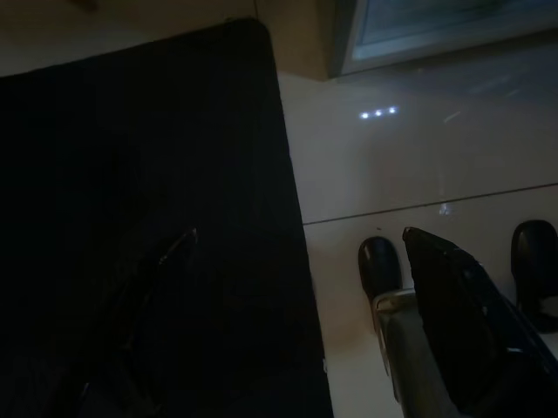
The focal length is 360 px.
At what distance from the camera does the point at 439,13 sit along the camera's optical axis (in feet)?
1.525

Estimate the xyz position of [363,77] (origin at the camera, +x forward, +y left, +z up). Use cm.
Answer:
(60.0, -13.7, 22.0)

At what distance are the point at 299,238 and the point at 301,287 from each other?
0.280 ft

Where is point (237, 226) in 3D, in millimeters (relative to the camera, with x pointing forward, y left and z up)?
(623, 78, -34)

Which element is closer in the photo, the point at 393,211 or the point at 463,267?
the point at 463,267

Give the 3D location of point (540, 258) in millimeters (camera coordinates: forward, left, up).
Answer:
(537, -394, -77)

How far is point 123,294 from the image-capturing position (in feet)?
0.259

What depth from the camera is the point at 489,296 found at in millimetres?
75

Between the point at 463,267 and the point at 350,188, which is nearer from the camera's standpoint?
the point at 463,267

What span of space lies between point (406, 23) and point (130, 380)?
1.733 ft

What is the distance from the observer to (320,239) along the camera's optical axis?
60.8 cm

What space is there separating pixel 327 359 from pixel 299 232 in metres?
0.222

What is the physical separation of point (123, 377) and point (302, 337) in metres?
0.574

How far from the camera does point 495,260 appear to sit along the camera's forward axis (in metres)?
0.568

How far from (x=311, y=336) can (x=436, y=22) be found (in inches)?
20.34

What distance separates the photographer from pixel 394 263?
0.575m

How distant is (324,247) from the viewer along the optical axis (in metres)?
0.607

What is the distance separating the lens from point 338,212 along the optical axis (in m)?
0.605

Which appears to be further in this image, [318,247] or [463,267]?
[318,247]

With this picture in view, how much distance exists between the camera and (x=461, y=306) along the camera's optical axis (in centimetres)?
7.8

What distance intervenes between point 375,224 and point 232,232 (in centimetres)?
24.6
